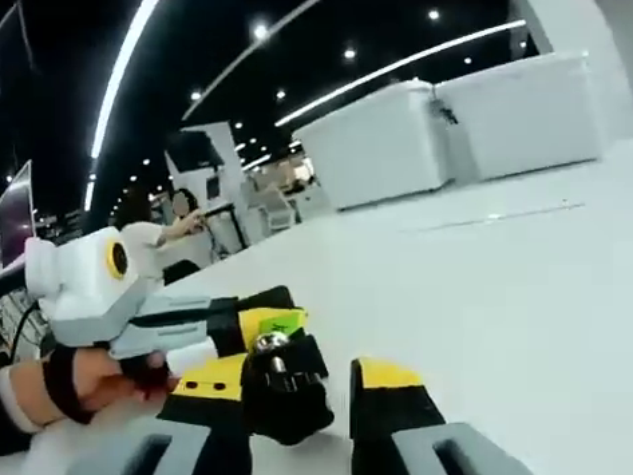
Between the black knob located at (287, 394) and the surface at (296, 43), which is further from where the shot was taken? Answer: the surface at (296, 43)
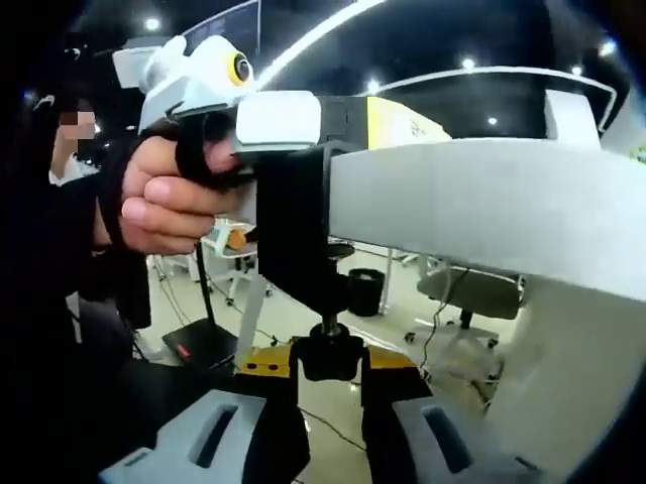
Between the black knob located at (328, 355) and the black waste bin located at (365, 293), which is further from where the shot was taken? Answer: the black waste bin
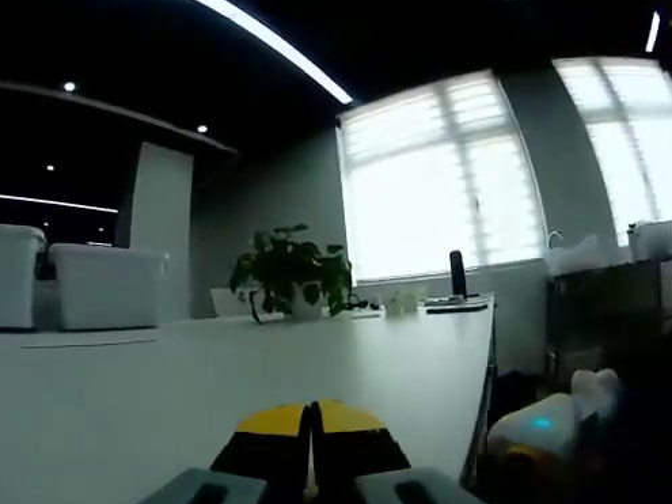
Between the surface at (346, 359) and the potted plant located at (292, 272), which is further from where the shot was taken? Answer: the potted plant located at (292, 272)
